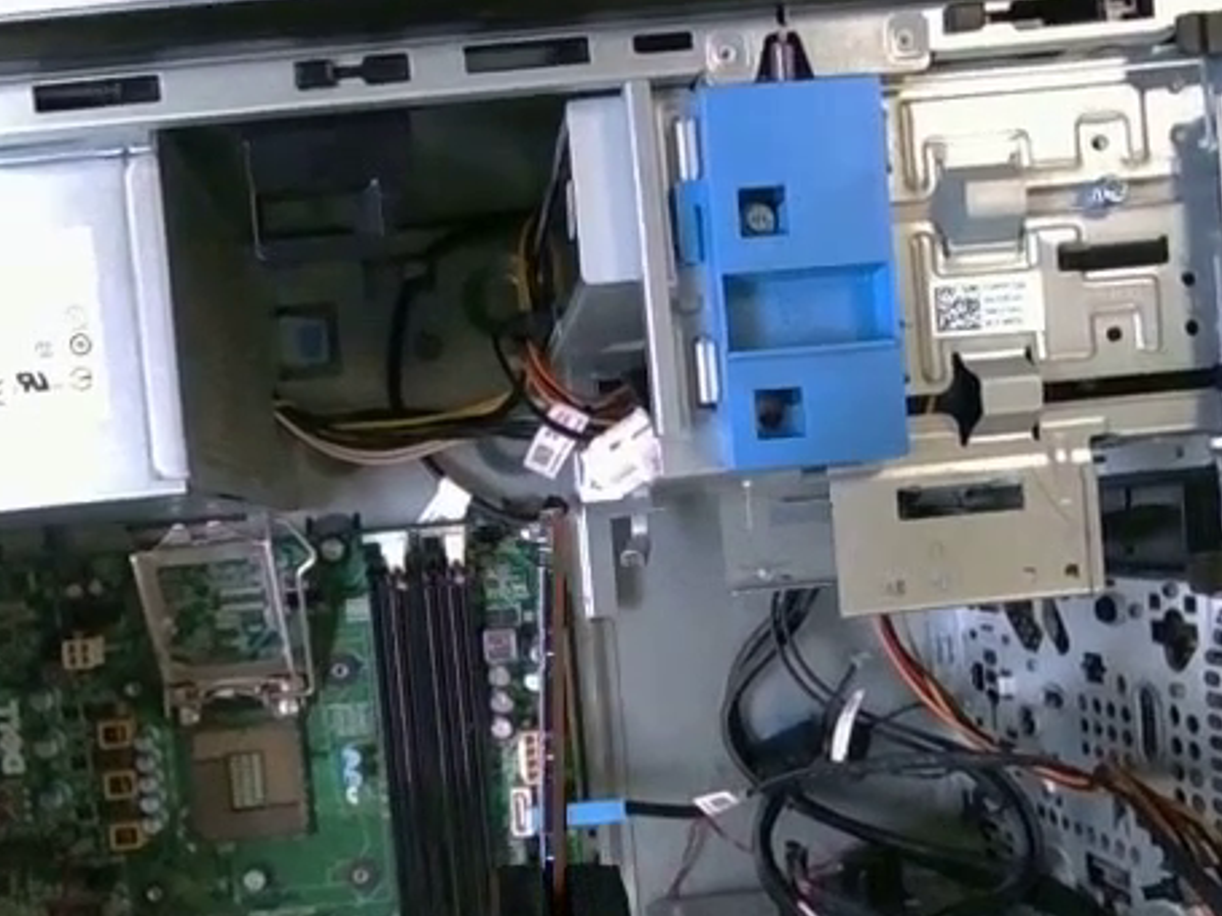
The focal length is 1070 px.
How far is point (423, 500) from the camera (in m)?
0.39
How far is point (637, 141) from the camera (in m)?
0.23
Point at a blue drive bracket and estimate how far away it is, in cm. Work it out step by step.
Location: (782, 216)
Opposite edges: (773, 84), (805, 466)
Span in pixels = sqrt((805 - 773)^2 + (466 - 84)^2) = 383 px
Actual span: about 8.1 cm
Distance from the camera = focal length * actual span / span in pixels = 1070 * 8.1 / 383 = 22.6 cm
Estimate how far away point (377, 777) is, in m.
0.38
